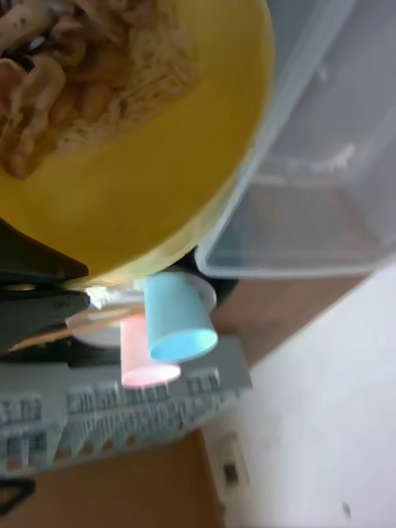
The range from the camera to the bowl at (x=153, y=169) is 0.132 m.
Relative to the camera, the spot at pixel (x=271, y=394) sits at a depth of 0.843 m.
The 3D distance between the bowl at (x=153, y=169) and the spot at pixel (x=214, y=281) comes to 0.326 m.
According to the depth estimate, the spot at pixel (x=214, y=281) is 0.450 m from the camera.
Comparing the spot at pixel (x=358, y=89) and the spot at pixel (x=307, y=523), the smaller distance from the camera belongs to the spot at pixel (x=358, y=89).
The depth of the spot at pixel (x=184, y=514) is 1.002 m.
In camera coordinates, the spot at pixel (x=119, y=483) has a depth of 0.978 m.
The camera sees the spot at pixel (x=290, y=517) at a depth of 0.769 m.
